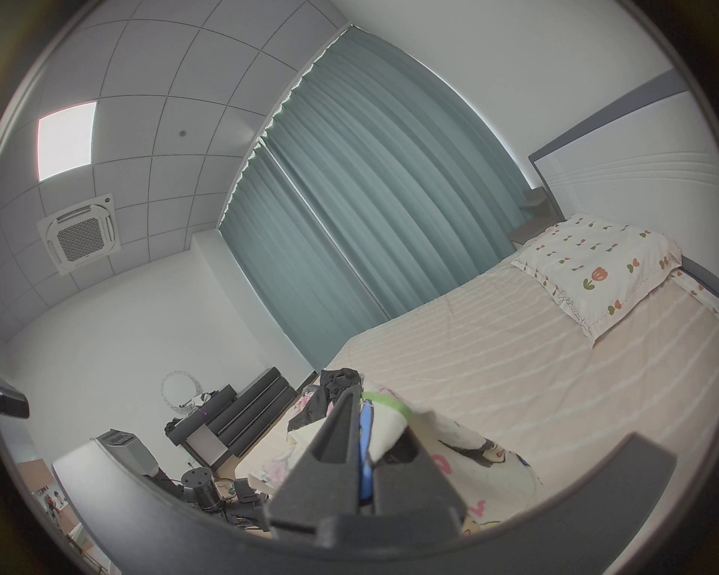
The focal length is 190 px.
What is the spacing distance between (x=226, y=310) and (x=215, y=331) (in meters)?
0.359

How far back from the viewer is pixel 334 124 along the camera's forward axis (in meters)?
1.438

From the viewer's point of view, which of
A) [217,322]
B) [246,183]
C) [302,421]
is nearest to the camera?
[302,421]

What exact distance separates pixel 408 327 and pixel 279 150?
2192 mm

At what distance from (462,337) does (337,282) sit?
1500 millimetres

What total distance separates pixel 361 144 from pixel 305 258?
1304mm

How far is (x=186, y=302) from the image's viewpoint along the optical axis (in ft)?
7.382

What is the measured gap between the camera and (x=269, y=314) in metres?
2.808

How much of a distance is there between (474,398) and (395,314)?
4.751 feet

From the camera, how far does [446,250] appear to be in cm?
148.5

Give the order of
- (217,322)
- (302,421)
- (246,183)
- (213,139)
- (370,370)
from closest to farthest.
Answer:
1. (302,421)
2. (370,370)
3. (213,139)
4. (246,183)
5. (217,322)

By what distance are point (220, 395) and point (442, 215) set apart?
2959 mm

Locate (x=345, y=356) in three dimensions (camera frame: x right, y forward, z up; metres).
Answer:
(-0.104, 1.500, -0.549)

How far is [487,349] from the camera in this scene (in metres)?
0.570

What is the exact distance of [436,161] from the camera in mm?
1263

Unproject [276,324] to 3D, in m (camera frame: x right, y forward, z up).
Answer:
(-1.268, 2.811, -0.566)

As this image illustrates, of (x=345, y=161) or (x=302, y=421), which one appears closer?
(x=302, y=421)

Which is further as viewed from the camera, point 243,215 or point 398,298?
point 243,215

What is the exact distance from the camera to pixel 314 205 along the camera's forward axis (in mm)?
1837

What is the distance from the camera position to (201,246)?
242.3 cm

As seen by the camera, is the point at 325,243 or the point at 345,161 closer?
the point at 345,161

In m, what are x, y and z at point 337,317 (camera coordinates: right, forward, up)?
(-0.247, 2.241, -0.347)

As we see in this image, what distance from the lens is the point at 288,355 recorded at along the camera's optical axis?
8.916ft
